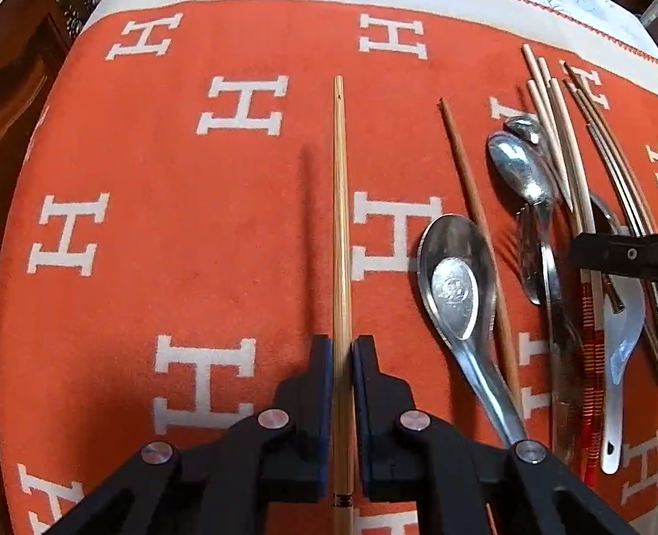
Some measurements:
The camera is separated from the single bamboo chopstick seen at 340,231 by 137 millimeters.
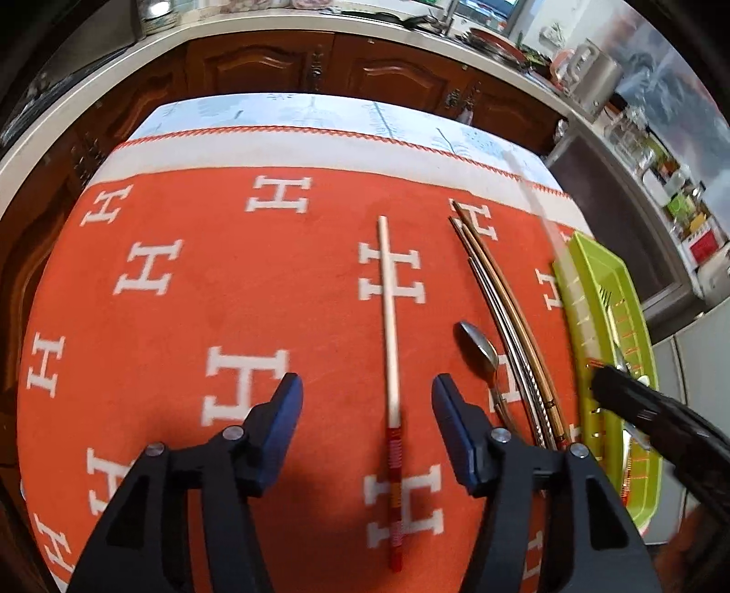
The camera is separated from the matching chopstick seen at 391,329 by 172 millimeters.
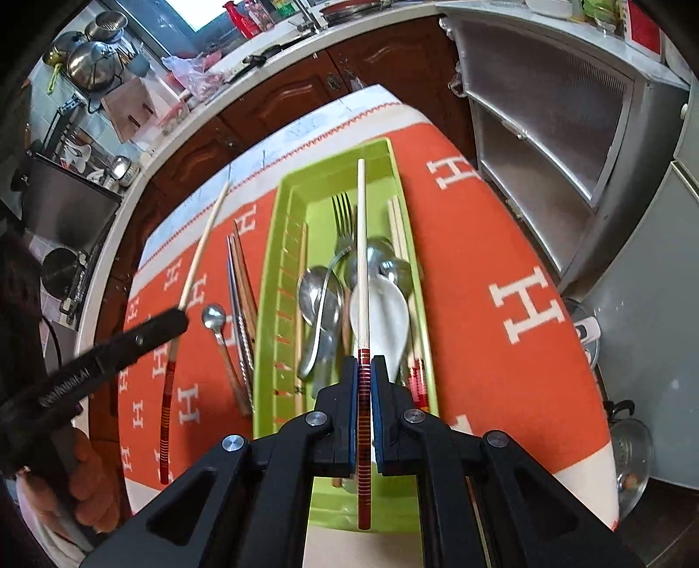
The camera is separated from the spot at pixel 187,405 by 249 millimeters.
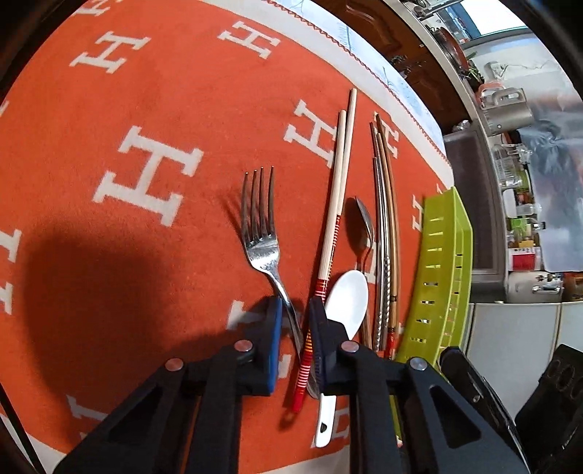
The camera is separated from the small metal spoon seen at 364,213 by 159 millimeters.
